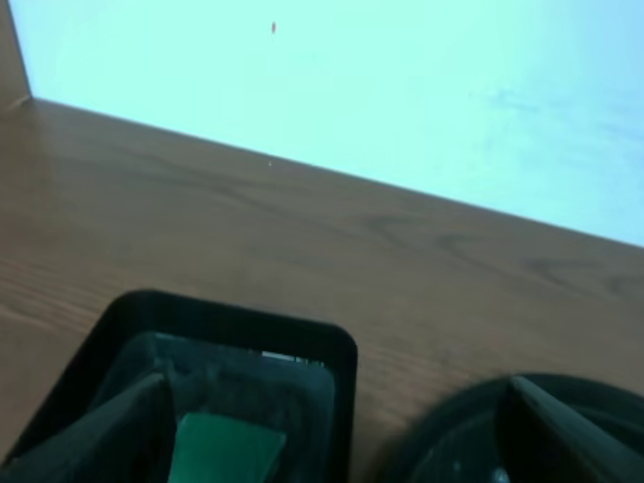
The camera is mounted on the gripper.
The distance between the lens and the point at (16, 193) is 50.0 cm.
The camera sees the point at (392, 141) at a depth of 58.4 cm.
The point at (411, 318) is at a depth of 43.7 cm.
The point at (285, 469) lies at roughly 30.5 cm from the camera.
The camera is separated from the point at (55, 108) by 66.7 cm.
